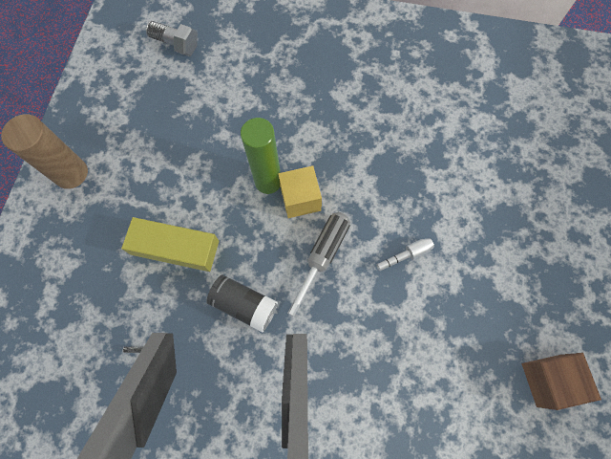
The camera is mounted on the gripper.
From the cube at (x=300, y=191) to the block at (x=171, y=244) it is 11.2 cm.
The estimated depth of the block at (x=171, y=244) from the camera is 36.6 cm.
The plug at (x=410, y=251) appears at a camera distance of 37.4 cm.
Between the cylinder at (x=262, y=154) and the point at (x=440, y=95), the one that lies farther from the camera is the point at (x=440, y=95).
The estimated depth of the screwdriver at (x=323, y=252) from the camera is 36.5 cm.
